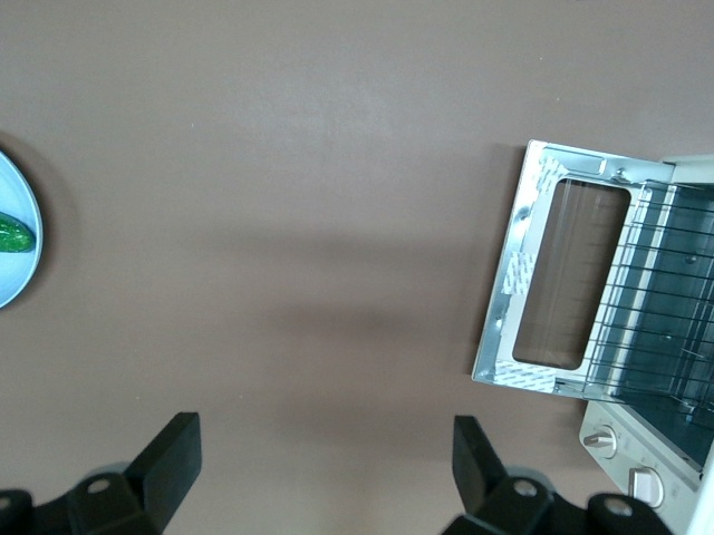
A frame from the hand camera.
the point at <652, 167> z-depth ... 46.9 centimetres
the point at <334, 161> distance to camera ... 49.8 centimetres
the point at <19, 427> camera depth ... 55.4 centimetres
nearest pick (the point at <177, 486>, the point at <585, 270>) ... the point at <177, 486>
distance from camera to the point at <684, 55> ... 48.7 centimetres
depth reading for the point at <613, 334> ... 50.9 centimetres
